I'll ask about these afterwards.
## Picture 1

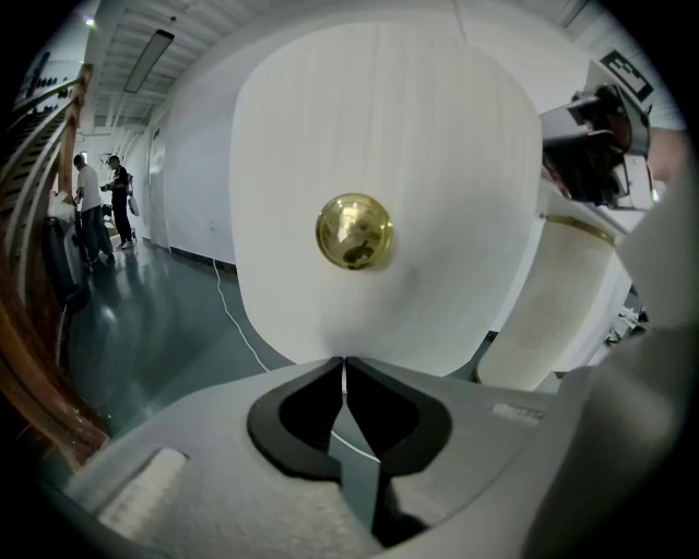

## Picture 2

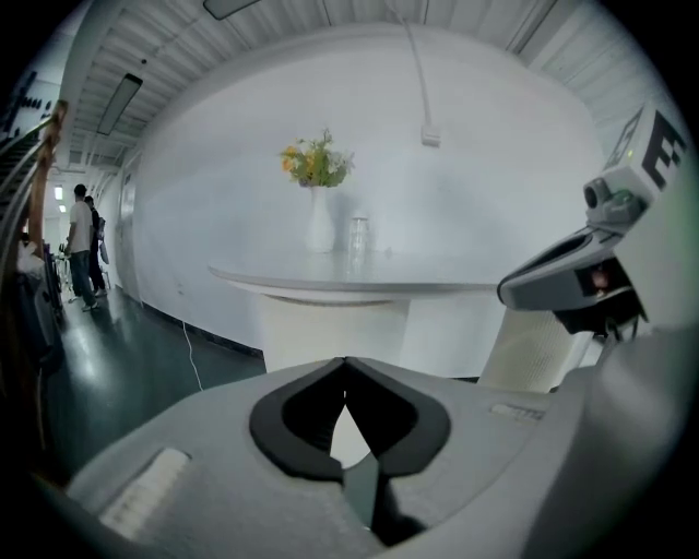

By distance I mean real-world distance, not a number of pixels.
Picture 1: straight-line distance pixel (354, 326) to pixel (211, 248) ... 1735 millimeters
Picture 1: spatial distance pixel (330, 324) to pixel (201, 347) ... 884 millimeters
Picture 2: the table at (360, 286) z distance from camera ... 169 millimeters
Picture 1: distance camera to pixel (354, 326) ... 106 millimeters
